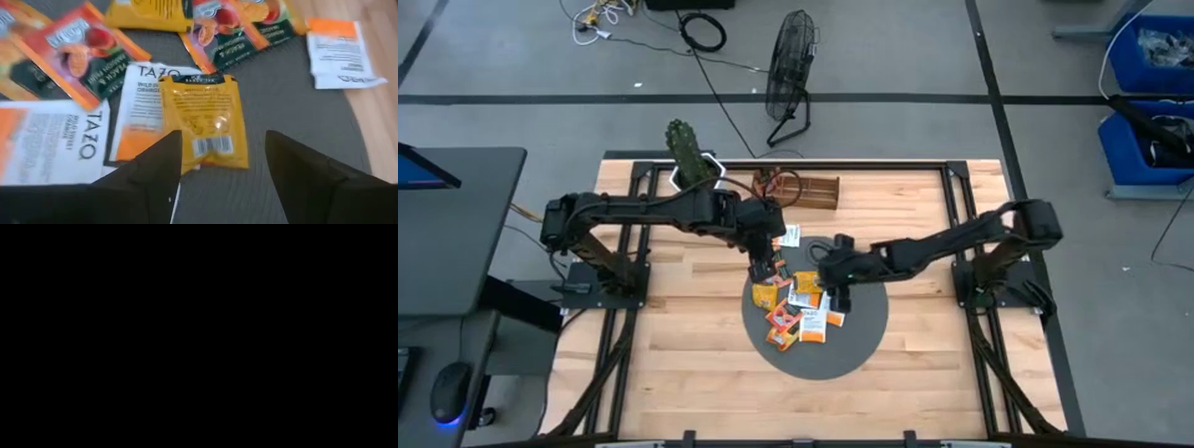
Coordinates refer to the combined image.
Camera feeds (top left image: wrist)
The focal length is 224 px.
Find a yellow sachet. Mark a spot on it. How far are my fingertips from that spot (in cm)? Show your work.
Where the fingertips would meet: at (226, 140), depth ≈ 10.9 cm
Yellow sachet: at (204, 120), depth ≈ 16.2 cm
Forward = object depth - fingertip depth = 16.2 - 10.9 = 5.3 cm
Right of the fingertips ≈ -1.0 cm
Down from the fingertips ≈ -0.5 cm
Total distance = √(forward² + right² + down²) = √(5.3² + (-1.0)² + (-0.5)²) = 5.4 cm
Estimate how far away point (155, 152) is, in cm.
7.7
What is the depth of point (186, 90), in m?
0.169
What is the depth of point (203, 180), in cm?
15.7
